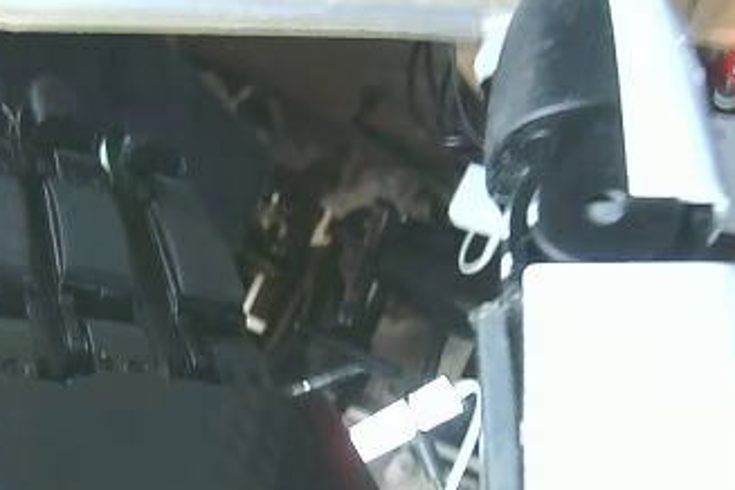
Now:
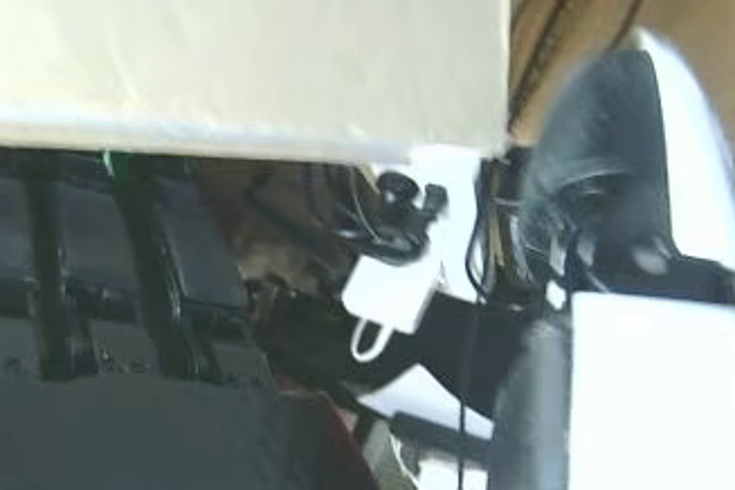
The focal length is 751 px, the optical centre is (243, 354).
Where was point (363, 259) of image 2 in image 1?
[470, 169]
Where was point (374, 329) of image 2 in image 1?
[481, 240]
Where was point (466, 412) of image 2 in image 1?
hidden
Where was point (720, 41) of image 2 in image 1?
out of view
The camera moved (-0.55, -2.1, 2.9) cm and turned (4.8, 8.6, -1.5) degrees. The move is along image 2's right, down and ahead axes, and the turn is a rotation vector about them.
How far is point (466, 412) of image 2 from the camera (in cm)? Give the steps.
In image 1: hidden, so can't triangulate
Estimated depth: about 85.7 cm
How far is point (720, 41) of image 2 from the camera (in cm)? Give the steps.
In image 1: out of view, so can't triangulate
Estimated depth: about 49.9 cm
